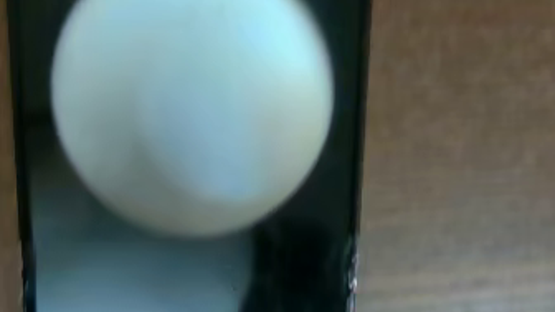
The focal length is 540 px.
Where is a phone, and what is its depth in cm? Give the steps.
Location: (250, 288)
Opposite edges: (22, 221), (357, 221)
Size in pixels = 357 - 22 = 335 px
Actual size ~ 7.5 cm
Distance = focal length * actual size / size in pixels = 540 * 7.5 / 335 = 12.1 cm
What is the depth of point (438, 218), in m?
0.130
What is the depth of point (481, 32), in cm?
12.5
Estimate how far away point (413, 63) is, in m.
0.124
